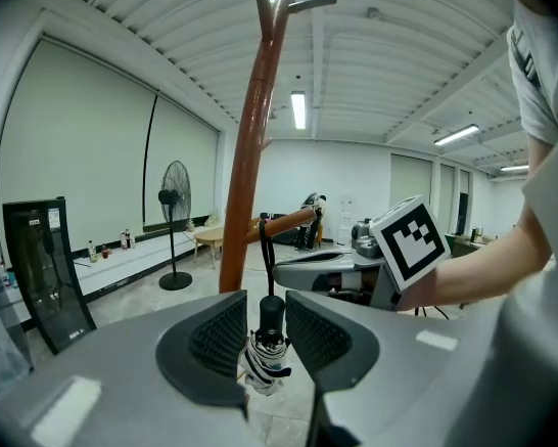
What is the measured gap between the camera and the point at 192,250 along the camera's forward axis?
2.439 m

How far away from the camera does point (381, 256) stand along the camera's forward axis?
0.137 m

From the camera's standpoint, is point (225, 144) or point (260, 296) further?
point (225, 144)

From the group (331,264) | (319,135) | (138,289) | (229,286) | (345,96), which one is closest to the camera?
(331,264)

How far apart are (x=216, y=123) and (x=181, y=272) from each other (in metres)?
2.748

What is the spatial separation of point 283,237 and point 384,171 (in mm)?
2995

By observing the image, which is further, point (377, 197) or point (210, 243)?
point (377, 197)

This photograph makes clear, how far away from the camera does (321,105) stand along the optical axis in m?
2.292

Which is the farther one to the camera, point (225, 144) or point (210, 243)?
point (225, 144)

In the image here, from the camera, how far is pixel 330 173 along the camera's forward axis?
11.685ft

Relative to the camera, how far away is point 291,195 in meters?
3.777

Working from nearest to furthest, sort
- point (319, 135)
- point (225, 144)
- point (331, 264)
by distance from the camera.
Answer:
1. point (331, 264)
2. point (225, 144)
3. point (319, 135)

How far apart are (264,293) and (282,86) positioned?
112.82 inches

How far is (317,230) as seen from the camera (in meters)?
3.321

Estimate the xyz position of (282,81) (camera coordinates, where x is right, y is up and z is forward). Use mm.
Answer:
(89, 2048, 1743)

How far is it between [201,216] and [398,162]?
4.857 metres

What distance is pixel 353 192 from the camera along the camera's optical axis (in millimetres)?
3535

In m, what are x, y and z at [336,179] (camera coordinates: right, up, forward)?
(1.403, 1.054, 3.556)

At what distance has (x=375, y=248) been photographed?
141 mm

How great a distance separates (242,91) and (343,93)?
5.251 ft

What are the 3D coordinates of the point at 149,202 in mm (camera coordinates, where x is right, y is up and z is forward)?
(-1717, 281, 1649)

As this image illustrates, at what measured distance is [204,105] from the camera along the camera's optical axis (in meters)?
2.031

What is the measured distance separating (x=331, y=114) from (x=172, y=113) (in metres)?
2.775
